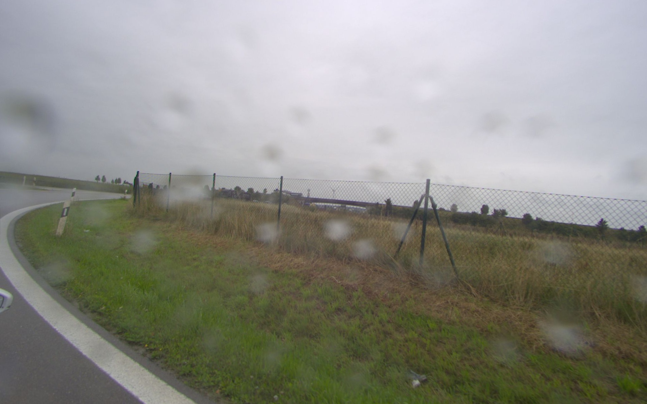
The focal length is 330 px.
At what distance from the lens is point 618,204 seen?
4553 mm

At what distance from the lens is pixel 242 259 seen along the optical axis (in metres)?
7.33

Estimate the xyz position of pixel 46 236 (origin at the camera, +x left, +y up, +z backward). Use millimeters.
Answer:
(6920, -598, -8273)

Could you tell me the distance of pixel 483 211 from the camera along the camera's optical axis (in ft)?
17.5

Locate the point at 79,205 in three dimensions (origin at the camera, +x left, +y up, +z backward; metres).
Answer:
(12.60, 0.26, -17.04)

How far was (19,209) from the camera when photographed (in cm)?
1327

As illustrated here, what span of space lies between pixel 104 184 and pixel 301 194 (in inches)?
2223

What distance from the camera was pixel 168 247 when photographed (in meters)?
8.39

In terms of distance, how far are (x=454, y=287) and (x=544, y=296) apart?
4.03 ft

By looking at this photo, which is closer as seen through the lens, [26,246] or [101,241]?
[26,246]

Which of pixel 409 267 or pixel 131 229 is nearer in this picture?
pixel 409 267

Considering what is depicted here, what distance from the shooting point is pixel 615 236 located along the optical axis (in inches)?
1466

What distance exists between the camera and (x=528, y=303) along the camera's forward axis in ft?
16.1

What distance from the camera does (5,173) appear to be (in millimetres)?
39998

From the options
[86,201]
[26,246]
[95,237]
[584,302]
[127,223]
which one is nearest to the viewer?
[584,302]

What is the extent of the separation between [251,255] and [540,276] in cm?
547

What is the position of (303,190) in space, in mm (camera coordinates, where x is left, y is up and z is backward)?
(479, 439, -7489)

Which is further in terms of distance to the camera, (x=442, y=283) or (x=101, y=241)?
(x=101, y=241)

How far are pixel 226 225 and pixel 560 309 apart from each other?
7741 millimetres

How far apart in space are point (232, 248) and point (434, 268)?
4763 mm

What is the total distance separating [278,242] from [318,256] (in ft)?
4.29

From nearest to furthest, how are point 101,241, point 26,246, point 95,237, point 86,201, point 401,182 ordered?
1. point 401,182
2. point 26,246
3. point 101,241
4. point 95,237
5. point 86,201

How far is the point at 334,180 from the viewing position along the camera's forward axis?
272 inches
